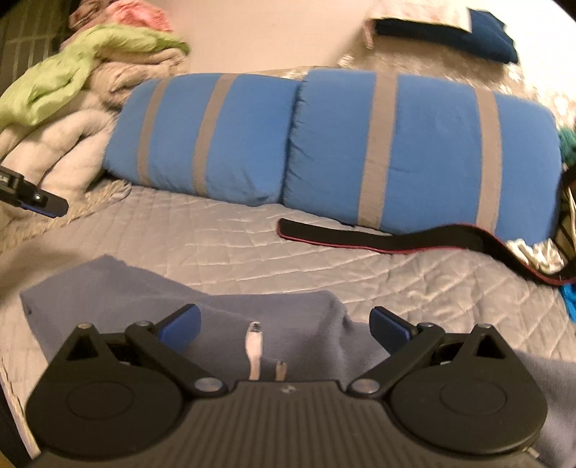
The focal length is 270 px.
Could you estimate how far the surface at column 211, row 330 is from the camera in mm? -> approx. 219 mm
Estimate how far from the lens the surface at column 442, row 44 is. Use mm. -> approx. 413 mm
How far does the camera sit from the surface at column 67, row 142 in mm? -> approx. 540 mm
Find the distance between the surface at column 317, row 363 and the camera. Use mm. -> approx. 194 mm
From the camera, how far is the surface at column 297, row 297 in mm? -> approx. 269 mm
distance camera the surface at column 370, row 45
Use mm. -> approx. 482 mm
